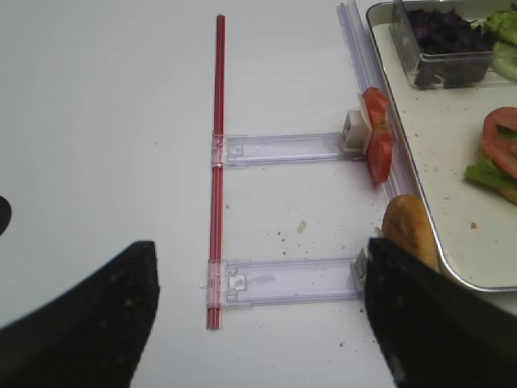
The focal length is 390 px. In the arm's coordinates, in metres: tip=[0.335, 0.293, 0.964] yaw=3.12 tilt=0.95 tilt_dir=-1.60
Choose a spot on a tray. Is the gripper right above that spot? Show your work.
Tray: at (472, 218)
Where the gripper would land: (256, 366)
Gap right in the picture ≈ 0.195 m
Gap up in the picture ≈ 0.117 m
Picture right, in the arm's axes = (cos(yaw), sin(yaw)) = (cos(3.12), sin(3.12)) = (-1.000, 0.022)
Picture up, in the arm's axes = (-sin(yaw), cos(yaw)) = (-0.022, -1.000)
Move = gap right × picture right + gap up × picture up = 0.195 × (-1.000, 0.022) + 0.117 × (-0.022, -1.000) = (-0.198, -0.113) m
New position = tip + move = (0.335, 0.293) + (-0.198, -0.113) = (0.137, 0.180) m
Distance to move = √((-0.198)² + (-0.113)²) = 0.228 m
Lined up (within 0.02 m)? 0.228 ≥ 0.02, so no
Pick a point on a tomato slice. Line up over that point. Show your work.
Tomato slice: at (499, 149)
Where the gripper would land: (256, 366)
Gap right in the picture ≈ 0.221 m
Gap up in the picture ≈ 0.172 m
Picture right, in the arm's axes = (cos(yaw), sin(yaw)) = (cos(3.12), sin(3.12)) = (-1.000, 0.022)
Picture up, in the arm's axes = (-sin(yaw), cos(yaw)) = (-0.022, -1.000)
Move = gap right × picture right + gap up × picture up = 0.221 × (-1.000, 0.022) + 0.172 × (-0.022, -1.000) = (-0.225, -0.167) m
New position = tip + move = (0.335, 0.293) + (-0.225, -0.167) = (0.110, 0.126) m
Distance to move = √((-0.225)² + (-0.167)²) = 0.280 m
Already lined up (within 0.02 m)? 0.280 ≥ 0.02, so no
